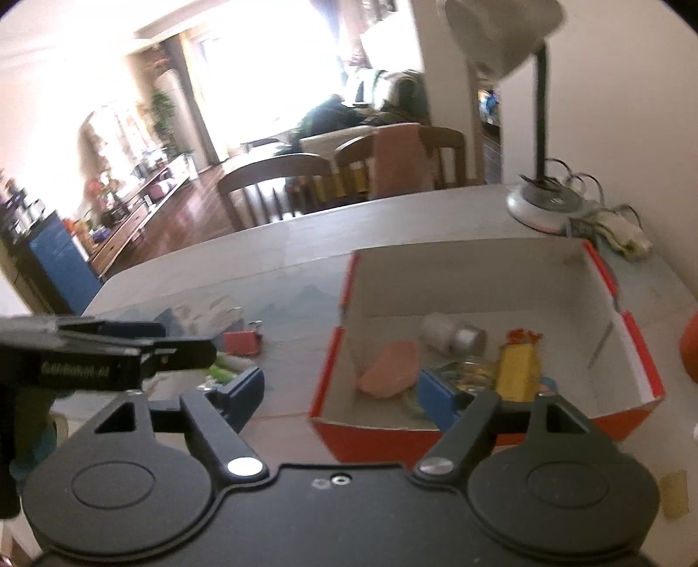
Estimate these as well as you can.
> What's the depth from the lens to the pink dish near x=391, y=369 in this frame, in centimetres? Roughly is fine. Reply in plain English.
The camera is separated from the pink dish near x=391, y=369 by 33 cm.
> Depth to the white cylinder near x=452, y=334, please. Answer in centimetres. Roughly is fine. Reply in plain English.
Relative to the camera, the white cylinder near x=452, y=334 sits at a depth of 32 cm.
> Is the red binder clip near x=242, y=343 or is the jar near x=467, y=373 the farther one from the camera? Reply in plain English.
Given the red binder clip near x=242, y=343 and the jar near x=467, y=373, the farther one from the lens is the red binder clip.
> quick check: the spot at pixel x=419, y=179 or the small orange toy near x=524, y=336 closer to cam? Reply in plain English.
For the spot at pixel x=419, y=179 versus the small orange toy near x=524, y=336, closer to the camera is the small orange toy near x=524, y=336.
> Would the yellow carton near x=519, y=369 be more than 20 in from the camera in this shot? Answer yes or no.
no
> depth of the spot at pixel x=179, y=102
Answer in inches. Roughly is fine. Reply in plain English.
Along the camera's viewing axis, the spot at pixel x=179, y=102 is 137 in out.
